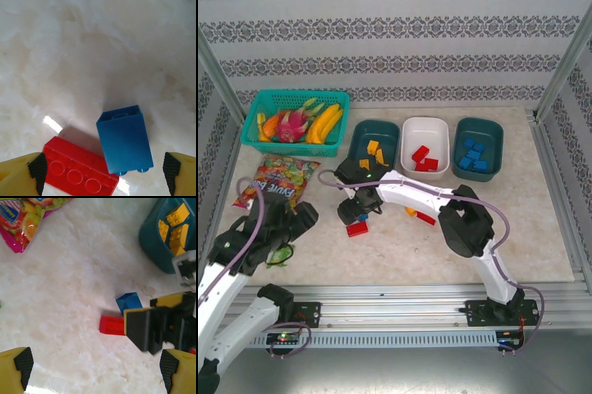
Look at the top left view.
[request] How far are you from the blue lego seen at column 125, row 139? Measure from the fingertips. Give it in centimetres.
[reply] 2.1 cm
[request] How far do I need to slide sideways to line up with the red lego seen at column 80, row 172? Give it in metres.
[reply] left 0.019 m
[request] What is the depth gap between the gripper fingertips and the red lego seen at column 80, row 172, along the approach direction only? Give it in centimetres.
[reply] 2.0 cm
